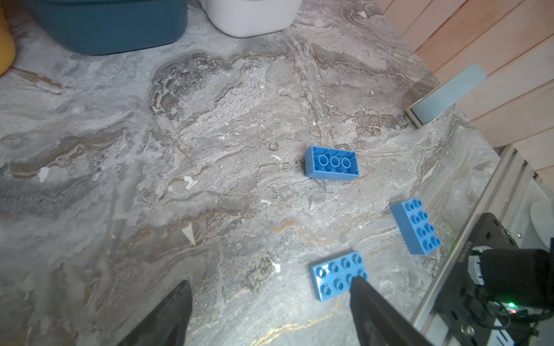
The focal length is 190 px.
From end to end, how long is the pale grey-blue block in centimetres? Return JSON. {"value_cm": 14.6}
the pale grey-blue block broader than 1 cm
Return JSON. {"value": true}
Please tell me the depth of the pale grey-blue block as seen from the camera. (Unit: centimetres) Return JSON. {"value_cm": 30.4}
Tell me the distance from the viewpoint to the rail. (Unit: centimetres) Return JSON. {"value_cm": 32.6}
Can you estimate how far the rail at (482, 209) is from the pale grey-blue block at (450, 92) in centimetres? Return JSON. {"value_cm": 19.1}
